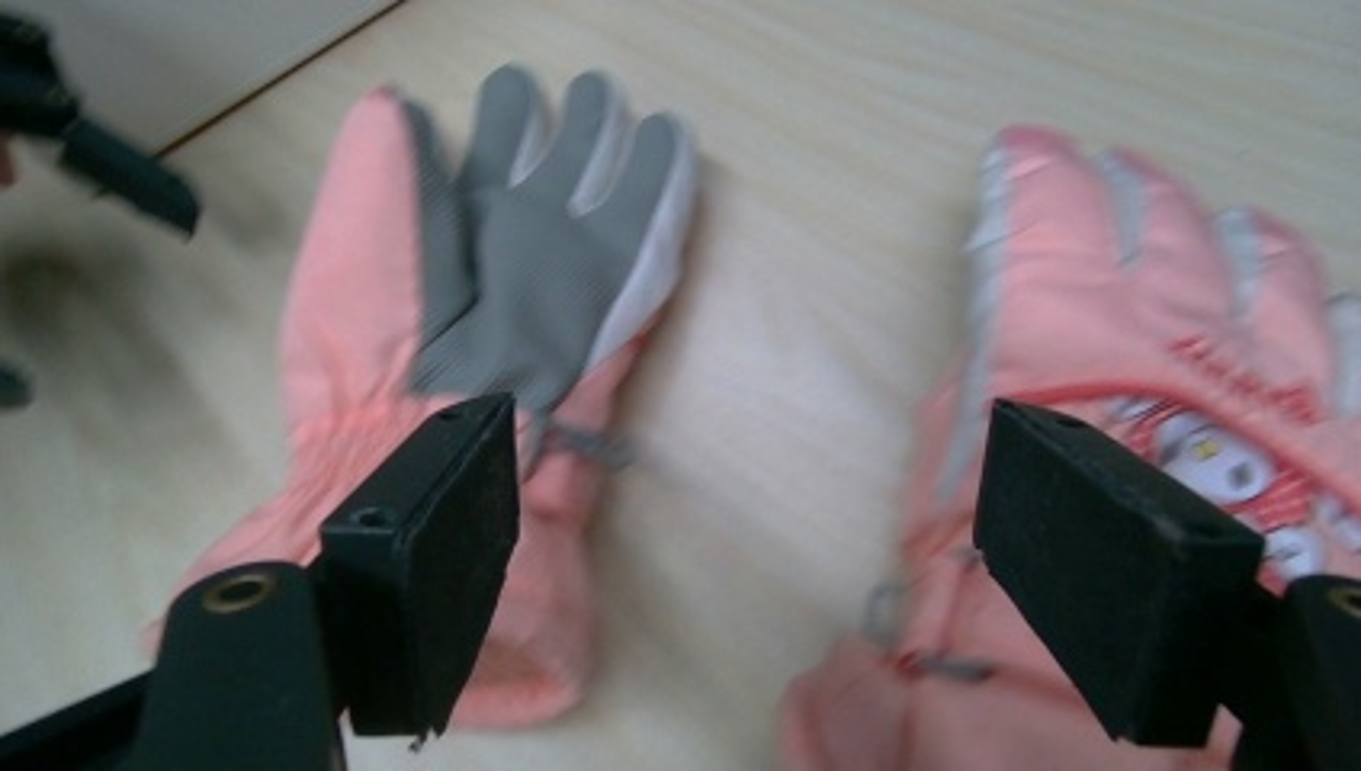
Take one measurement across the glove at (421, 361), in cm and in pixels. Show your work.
True size ~ 9.0 cm
Opposite edges: (285, 313), (606, 426)
Apparent size = sqrt((606 - 285)**2 + (426 - 313)**2) = 340 px
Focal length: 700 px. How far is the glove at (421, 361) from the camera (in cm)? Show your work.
Distance = focal length * true size / apparent size = 700 * 9.0 / 340 = 18.5 cm
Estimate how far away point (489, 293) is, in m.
0.190
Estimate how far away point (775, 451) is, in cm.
19.4
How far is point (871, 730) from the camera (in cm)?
12.5
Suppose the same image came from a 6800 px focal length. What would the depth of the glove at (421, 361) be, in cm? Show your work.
Distance = focal length * true size / apparent size = 6800 * 9.0 / 340 = 180.0 cm
